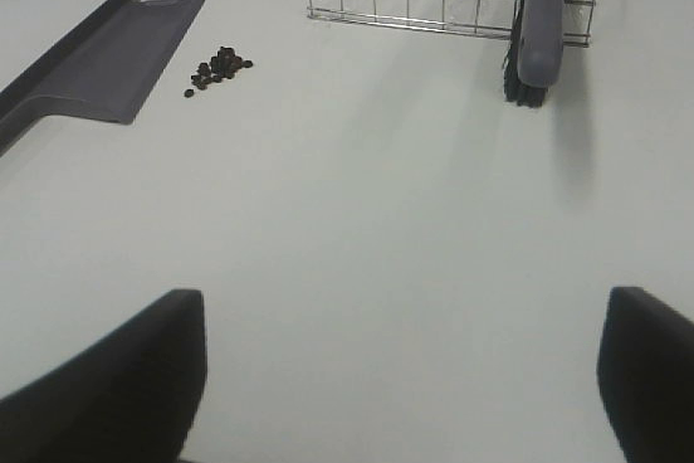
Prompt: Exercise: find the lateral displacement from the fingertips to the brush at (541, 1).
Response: right: 10.8 centimeters

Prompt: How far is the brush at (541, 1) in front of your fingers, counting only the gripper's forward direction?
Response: 36.9 centimeters

